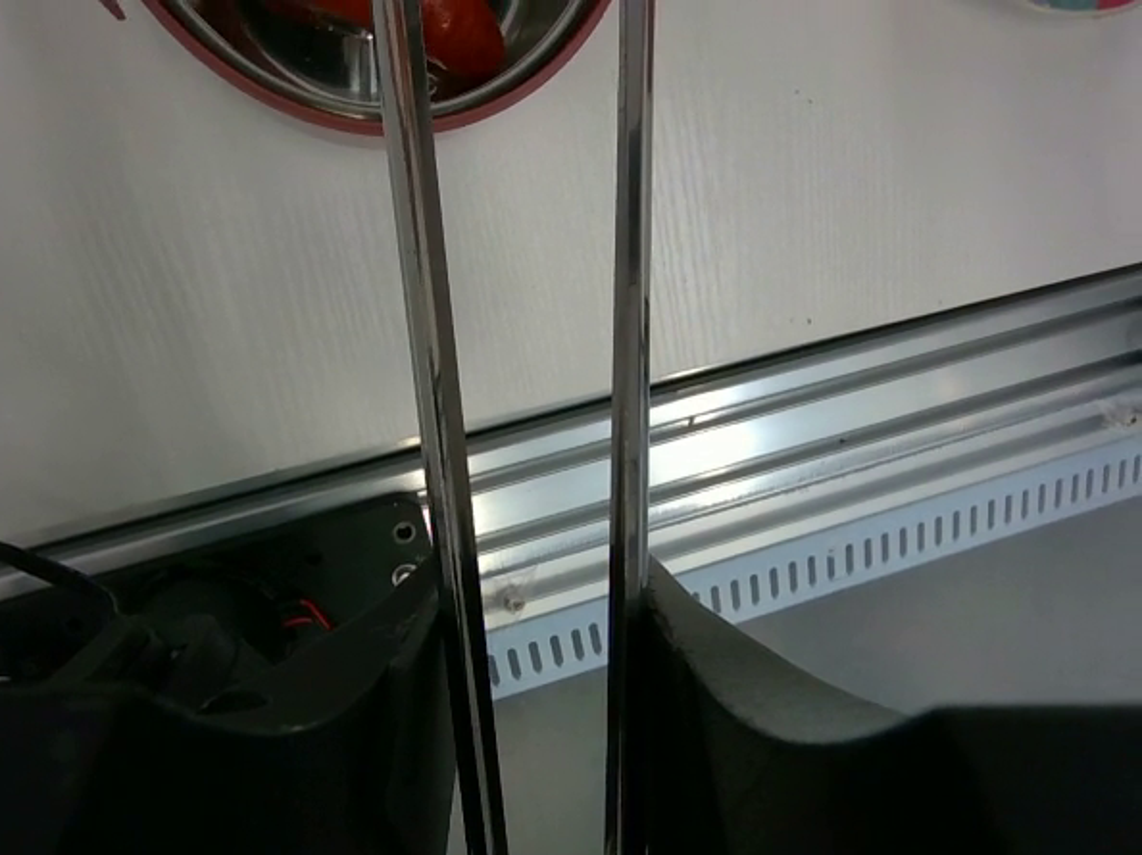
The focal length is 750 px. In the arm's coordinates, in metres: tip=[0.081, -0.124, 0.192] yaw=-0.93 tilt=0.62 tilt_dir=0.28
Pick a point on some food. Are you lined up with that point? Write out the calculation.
Food: pixel (464, 43)
Spot straight below the gripper: (441, 384)
Offset right in the picture ≈ 0.010 m
Offset up in the picture ≈ 0.126 m
Picture right, in the arm's axes = (cos(yaw), sin(yaw)) = (cos(-0.93), sin(-0.93)) = (0.598, -0.802)
Picture up, in the arm's axes = (-sin(yaw), cos(yaw)) = (0.802, 0.598)
Move = offset right × picture right + offset up × picture up = 0.010 × (0.598, -0.802) + 0.126 × (0.802, 0.598) = (0.107, 0.067) m
Target = tip + move = (0.081, -0.124) + (0.107, 0.067) = (0.188, -0.057) m
Length of the move = √(0.107² + 0.067²) = 0.126 m
Lined up (within 0.02 m)? 0.126 ≥ 0.02, so no
